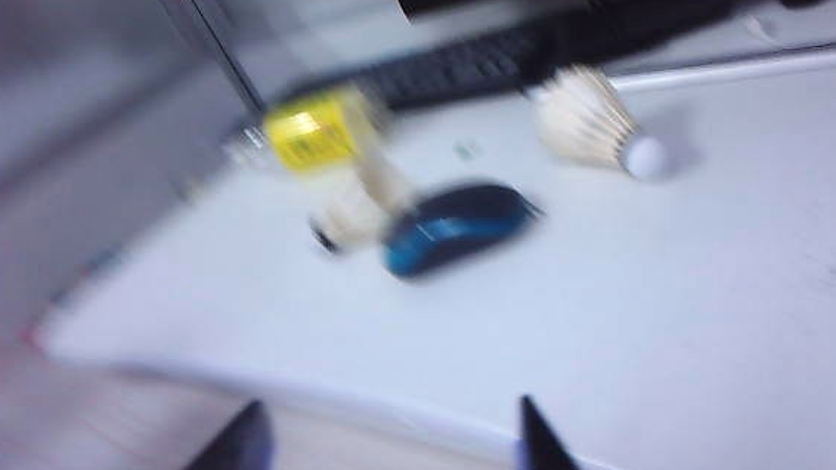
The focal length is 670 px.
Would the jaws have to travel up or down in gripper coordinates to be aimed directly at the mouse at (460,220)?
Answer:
down
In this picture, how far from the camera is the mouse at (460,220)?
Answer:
15.8 in
